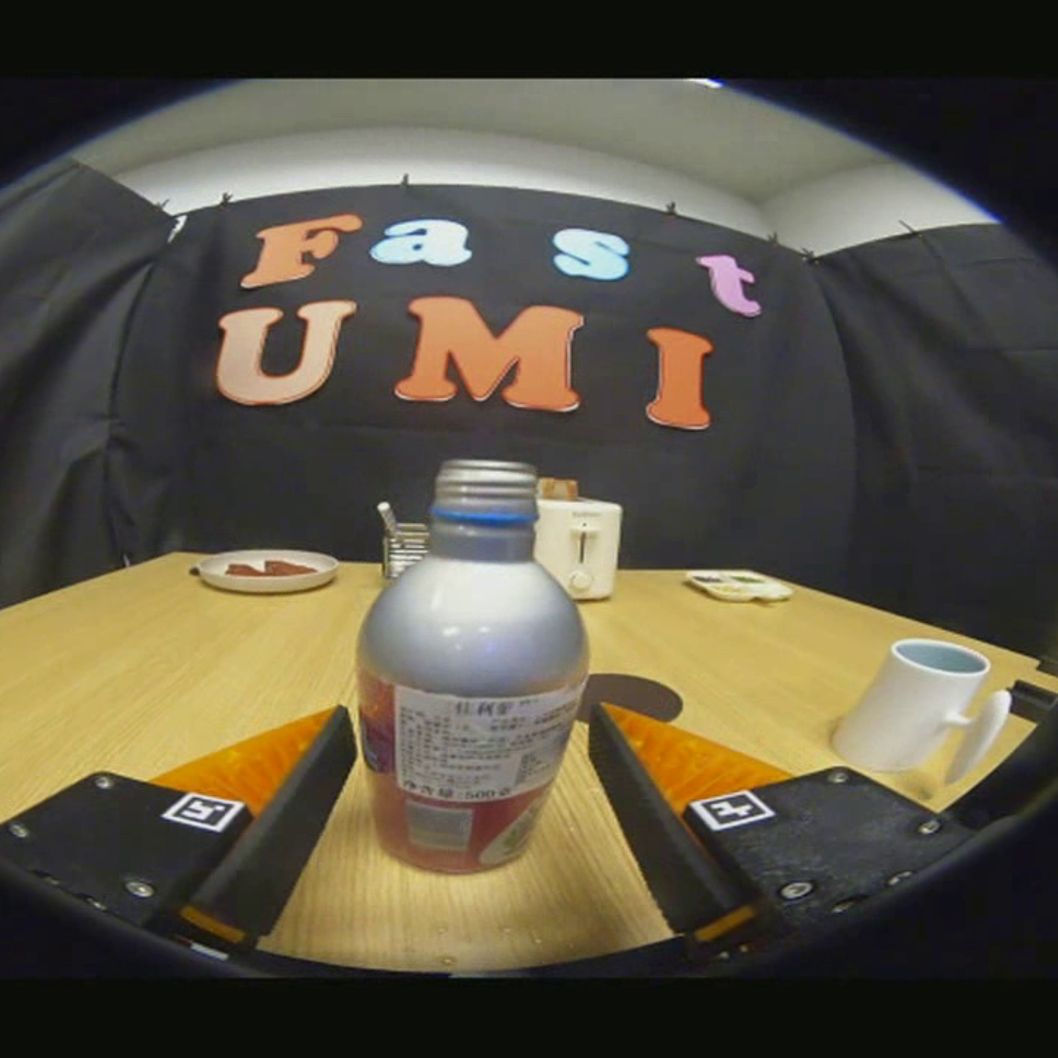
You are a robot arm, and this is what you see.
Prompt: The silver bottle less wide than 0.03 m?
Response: no

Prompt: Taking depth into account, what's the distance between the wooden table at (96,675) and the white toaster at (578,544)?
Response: 0.596 m

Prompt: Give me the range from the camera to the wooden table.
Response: 0.290 m

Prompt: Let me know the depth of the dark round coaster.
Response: 0.348 m

